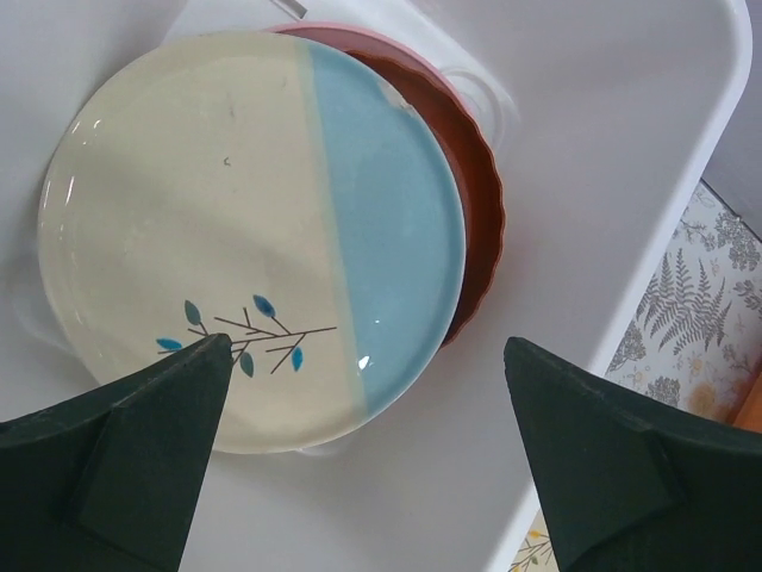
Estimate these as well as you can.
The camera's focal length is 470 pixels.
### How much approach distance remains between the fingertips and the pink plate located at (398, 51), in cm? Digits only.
18.8

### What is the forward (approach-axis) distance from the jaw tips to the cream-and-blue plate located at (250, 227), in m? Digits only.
0.091

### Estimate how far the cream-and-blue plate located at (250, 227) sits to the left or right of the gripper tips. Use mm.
left: 60

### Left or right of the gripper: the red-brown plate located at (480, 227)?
right

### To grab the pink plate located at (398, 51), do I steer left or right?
right

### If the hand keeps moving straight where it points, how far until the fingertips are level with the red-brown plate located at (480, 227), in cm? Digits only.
13.2

